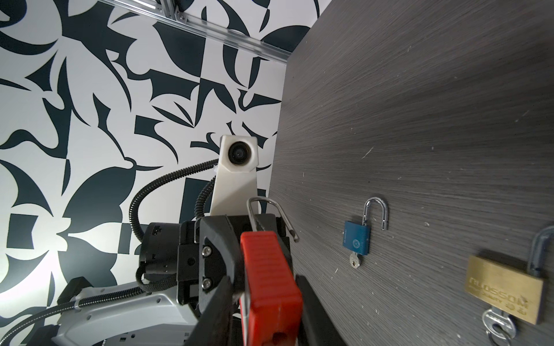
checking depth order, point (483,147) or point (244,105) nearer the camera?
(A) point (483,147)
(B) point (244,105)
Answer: A
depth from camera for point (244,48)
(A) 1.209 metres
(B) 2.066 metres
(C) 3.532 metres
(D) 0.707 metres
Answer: D
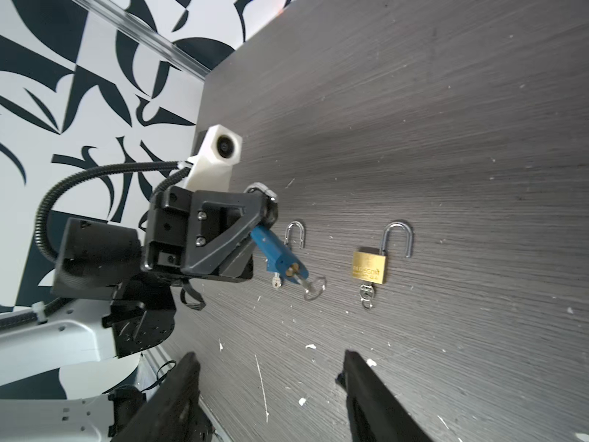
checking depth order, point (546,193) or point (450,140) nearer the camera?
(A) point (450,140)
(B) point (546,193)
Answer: B
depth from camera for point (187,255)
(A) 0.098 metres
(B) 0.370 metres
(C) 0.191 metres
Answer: C
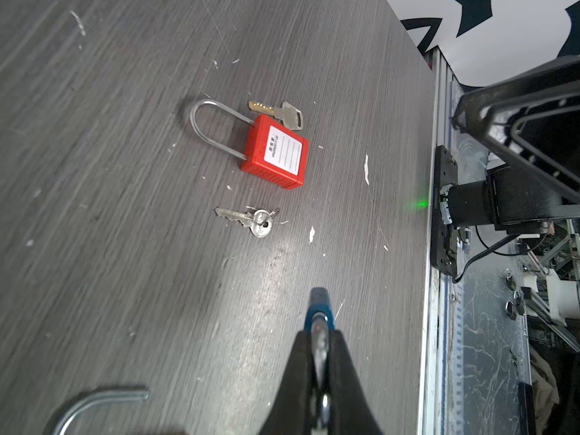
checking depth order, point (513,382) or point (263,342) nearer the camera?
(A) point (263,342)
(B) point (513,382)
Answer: A
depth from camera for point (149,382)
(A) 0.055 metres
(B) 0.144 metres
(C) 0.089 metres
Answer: B
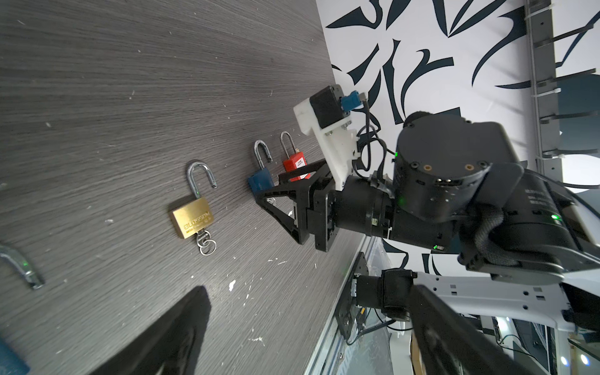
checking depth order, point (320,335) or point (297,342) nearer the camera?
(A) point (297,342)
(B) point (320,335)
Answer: A
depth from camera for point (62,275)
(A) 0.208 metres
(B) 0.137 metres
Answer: B
